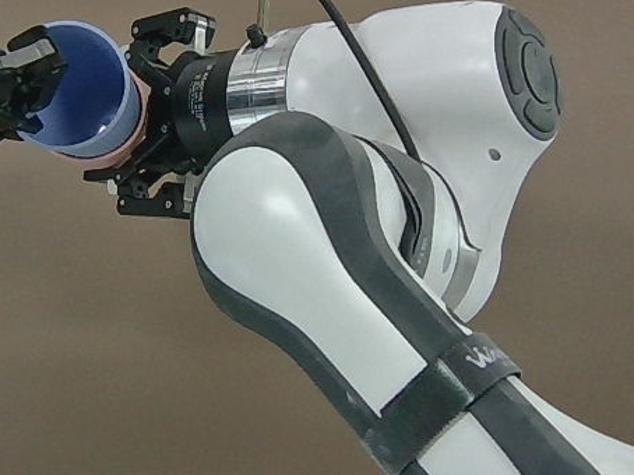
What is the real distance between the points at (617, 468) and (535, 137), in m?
0.173
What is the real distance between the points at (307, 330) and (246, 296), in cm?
3.4
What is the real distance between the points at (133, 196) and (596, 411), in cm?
46.2
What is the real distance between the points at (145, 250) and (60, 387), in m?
0.141
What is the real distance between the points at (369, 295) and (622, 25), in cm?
59.6
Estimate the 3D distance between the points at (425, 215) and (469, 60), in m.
0.078
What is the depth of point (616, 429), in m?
0.838
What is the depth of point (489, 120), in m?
0.462
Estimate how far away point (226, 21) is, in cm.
87.9
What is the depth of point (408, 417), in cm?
37.3
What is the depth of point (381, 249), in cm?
39.9
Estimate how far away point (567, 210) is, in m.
0.853
